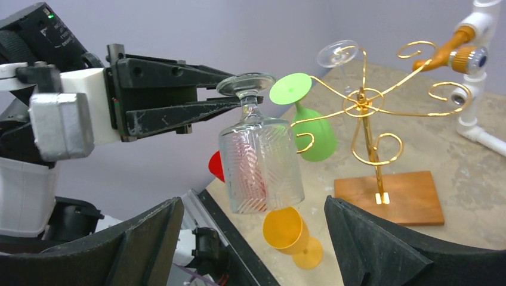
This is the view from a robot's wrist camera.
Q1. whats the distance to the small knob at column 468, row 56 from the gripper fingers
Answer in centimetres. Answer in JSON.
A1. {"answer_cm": 39.7}

